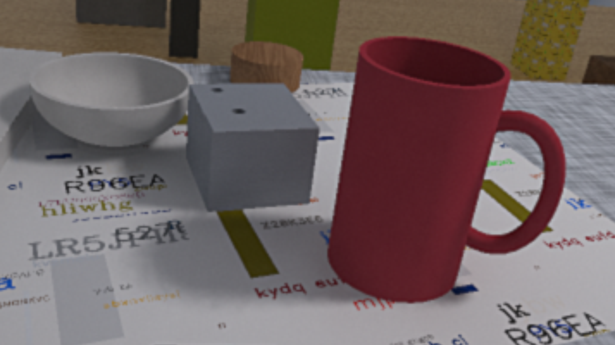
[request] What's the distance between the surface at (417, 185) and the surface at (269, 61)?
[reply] Approx. 0.28 m
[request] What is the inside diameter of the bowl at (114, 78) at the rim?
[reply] Approx. 0.09 m
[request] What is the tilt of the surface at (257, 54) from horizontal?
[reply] Approx. 1°
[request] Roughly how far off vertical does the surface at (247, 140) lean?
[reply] Approx. 0°
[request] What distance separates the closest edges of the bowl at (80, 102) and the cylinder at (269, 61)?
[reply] Approx. 0.08 m
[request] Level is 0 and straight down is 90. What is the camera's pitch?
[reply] Approx. 28°
